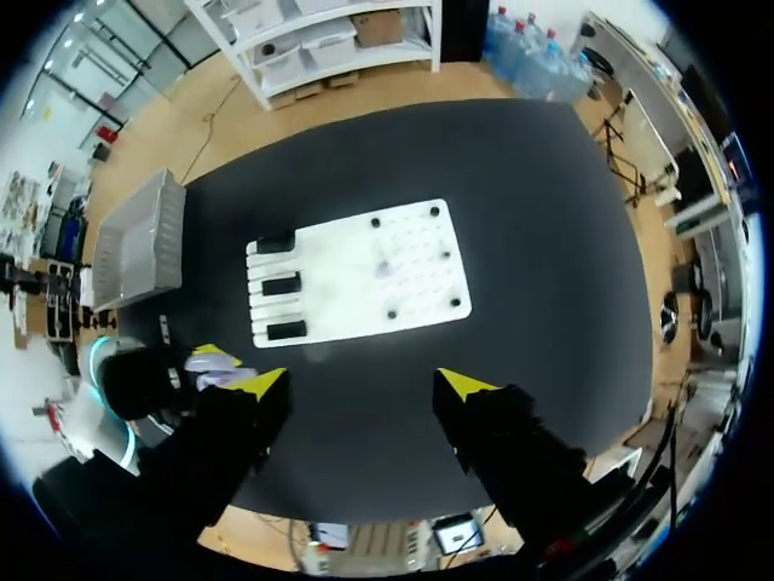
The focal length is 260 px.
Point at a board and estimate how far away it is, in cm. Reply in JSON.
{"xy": [362, 271], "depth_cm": 32.8}
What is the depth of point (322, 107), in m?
1.29
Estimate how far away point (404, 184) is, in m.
0.34
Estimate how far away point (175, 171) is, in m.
1.43
